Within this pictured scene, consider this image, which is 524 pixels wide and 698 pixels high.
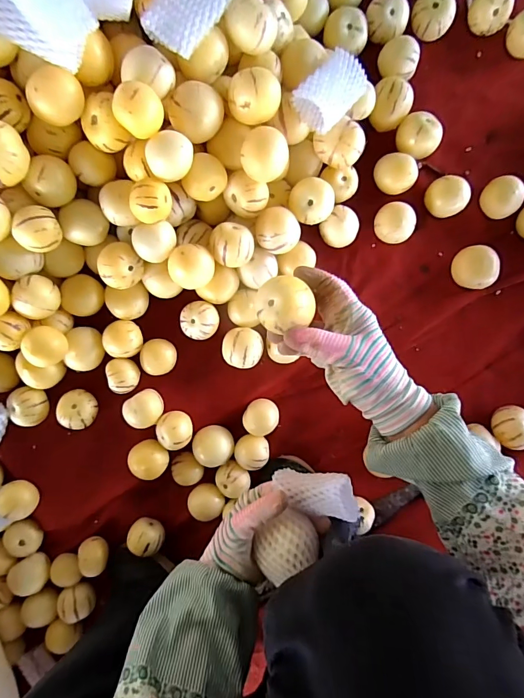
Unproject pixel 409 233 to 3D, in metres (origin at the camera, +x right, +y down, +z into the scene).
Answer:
(0.186, -0.146, 0.495)

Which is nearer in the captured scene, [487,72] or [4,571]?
[487,72]

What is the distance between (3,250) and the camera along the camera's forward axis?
413 millimetres

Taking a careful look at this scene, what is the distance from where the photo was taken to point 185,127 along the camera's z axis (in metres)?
0.390

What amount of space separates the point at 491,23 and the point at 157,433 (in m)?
0.657

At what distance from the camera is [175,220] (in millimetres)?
445

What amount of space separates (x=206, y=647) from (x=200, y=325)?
0.322 m

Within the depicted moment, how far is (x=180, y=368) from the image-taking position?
517 millimetres

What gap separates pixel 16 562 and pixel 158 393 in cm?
32.7

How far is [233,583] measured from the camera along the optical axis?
0.372 m

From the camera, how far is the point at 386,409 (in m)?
0.348

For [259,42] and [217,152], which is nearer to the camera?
[259,42]

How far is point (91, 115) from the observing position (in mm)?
389

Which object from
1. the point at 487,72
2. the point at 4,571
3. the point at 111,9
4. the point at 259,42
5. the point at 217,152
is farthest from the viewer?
the point at 4,571

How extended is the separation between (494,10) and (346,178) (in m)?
0.268

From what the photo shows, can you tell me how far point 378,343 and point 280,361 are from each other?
0.190 meters

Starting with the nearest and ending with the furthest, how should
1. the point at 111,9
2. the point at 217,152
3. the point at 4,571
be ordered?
the point at 111,9 → the point at 217,152 → the point at 4,571

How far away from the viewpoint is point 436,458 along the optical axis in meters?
0.320

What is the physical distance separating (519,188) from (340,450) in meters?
0.405

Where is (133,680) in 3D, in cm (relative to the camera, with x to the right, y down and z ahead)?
(-10.3, 26.5, 31.5)

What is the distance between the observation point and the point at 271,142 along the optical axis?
392mm

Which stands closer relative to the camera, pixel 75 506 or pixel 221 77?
pixel 221 77

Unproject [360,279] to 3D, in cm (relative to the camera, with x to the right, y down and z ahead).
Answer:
(13.3, -9.5, 53.2)
